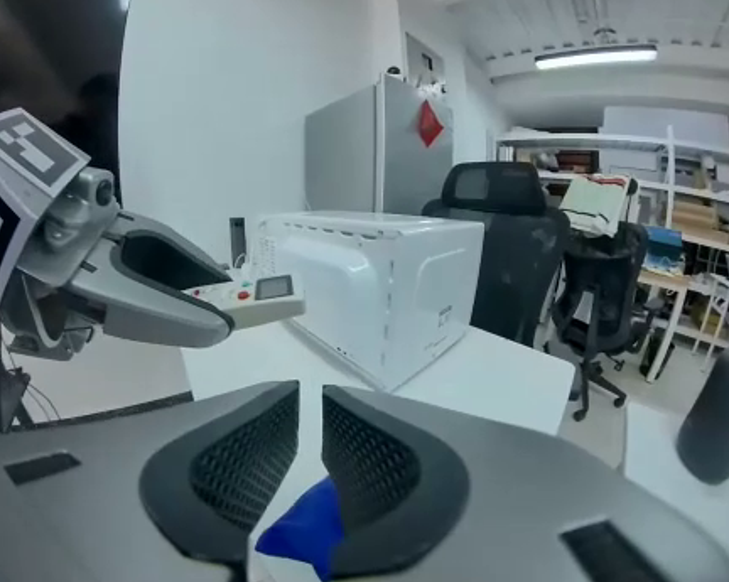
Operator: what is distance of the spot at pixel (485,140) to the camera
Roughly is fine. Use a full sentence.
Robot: The z-distance from the camera to the spot at pixel (485,140) is 2.63 meters.
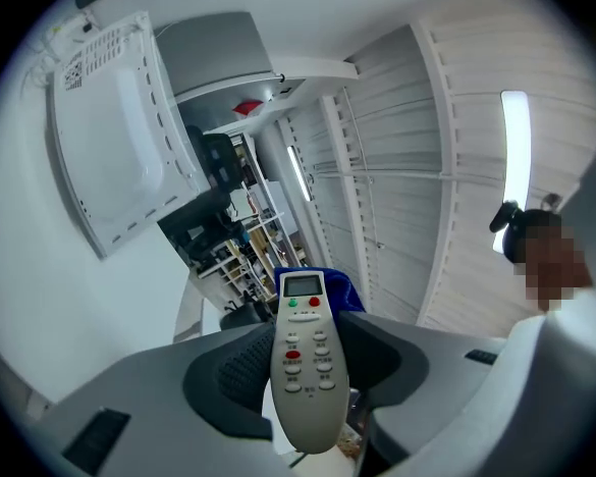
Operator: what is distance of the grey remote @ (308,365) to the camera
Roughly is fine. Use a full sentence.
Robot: The z-distance from the camera to the grey remote @ (308,365) is 0.07 meters.
